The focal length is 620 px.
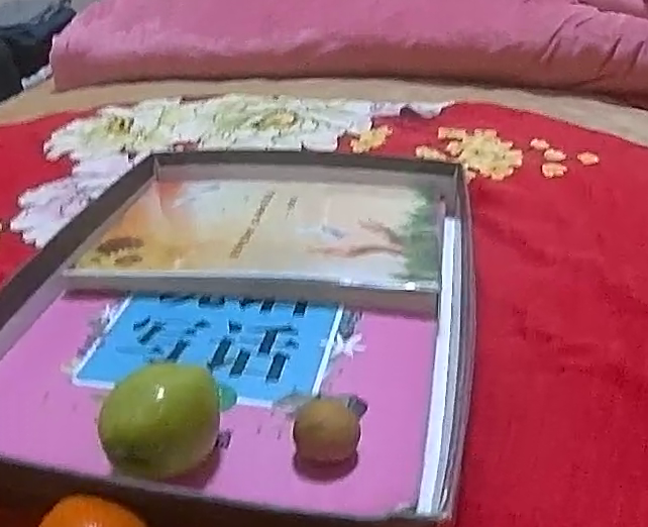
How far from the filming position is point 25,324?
12.04 inches

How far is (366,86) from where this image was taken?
2.414 ft

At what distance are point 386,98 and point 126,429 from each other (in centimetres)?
55.8

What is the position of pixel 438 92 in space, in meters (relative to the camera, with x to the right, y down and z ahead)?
(0.135, -0.208, 0.708)

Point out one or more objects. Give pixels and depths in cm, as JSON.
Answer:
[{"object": "grey tray", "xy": [156, 502], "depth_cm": 17.5}, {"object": "small brown fruit", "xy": [326, 428], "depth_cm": 21.3}, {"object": "green fruit", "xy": [159, 421], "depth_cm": 19.7}]

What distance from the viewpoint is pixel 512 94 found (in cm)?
71.9

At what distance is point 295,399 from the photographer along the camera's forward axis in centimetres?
25.1

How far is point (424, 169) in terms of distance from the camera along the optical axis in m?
0.425

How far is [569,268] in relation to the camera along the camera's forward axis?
335mm

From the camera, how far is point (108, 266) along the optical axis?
0.336 metres

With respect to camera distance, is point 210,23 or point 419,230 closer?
point 419,230

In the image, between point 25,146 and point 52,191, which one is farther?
point 25,146

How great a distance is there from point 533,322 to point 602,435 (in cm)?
7.5

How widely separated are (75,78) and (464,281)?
778 millimetres

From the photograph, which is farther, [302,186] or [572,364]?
[302,186]

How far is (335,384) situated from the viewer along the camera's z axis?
0.260 metres

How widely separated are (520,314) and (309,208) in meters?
0.156

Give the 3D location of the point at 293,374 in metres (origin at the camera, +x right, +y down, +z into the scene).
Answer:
(-0.013, 0.048, 0.266)
